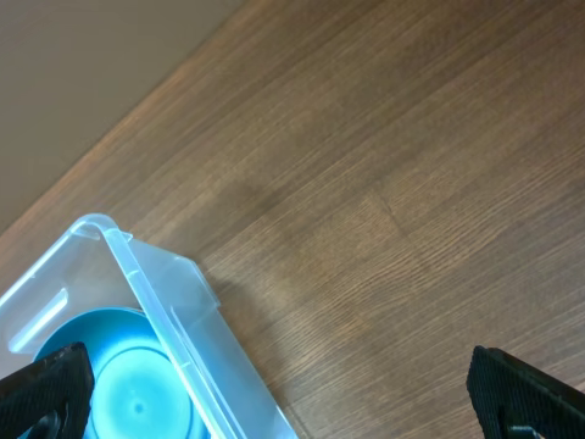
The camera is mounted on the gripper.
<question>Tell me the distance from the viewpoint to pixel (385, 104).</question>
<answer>39.3 cm from the camera.</answer>
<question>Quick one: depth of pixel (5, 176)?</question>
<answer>Somewhere near 48.8 cm.</answer>
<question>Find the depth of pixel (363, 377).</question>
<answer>I'd say 34.9 cm.</answer>
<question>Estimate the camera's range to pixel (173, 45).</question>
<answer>Depth: 47.0 cm.</answer>
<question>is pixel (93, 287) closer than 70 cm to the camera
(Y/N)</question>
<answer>Y</answer>
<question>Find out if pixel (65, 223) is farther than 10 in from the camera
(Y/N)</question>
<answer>Y</answer>
